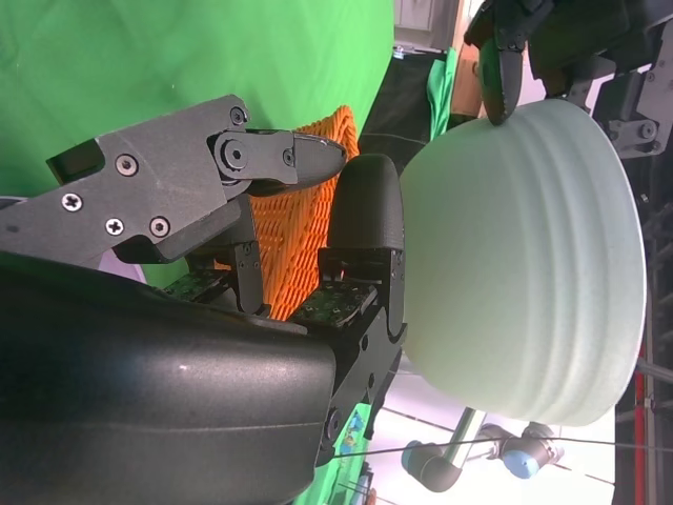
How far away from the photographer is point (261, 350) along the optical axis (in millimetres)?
81

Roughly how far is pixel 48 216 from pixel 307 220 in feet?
0.75

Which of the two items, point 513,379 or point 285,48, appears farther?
point 285,48

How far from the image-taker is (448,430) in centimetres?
160.6

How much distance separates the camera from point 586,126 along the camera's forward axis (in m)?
0.20

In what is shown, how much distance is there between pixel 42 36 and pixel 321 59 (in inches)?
14.24

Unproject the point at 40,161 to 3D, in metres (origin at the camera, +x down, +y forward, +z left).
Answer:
(-0.043, 0.193, 0.144)

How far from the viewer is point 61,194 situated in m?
0.08

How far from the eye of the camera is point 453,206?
22.5cm

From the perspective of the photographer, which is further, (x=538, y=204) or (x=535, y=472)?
(x=535, y=472)

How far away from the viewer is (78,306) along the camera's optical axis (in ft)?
0.20

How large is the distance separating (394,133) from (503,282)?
0.94m

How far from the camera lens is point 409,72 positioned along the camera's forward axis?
1140 millimetres

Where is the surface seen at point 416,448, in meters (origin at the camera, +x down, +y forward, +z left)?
(0.627, 1.291, -0.238)

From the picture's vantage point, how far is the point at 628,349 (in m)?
0.19

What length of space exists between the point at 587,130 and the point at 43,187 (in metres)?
0.27

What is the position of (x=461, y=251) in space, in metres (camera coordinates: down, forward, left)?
(0.000, 0.219, -0.064)

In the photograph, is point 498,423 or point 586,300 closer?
point 586,300

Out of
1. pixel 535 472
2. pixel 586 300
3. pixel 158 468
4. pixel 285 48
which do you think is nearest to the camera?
pixel 158 468

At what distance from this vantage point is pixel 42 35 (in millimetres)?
181

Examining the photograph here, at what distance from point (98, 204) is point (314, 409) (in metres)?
0.06

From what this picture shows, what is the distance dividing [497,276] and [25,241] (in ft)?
0.62

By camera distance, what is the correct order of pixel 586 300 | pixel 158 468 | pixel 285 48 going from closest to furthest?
1. pixel 158 468
2. pixel 586 300
3. pixel 285 48
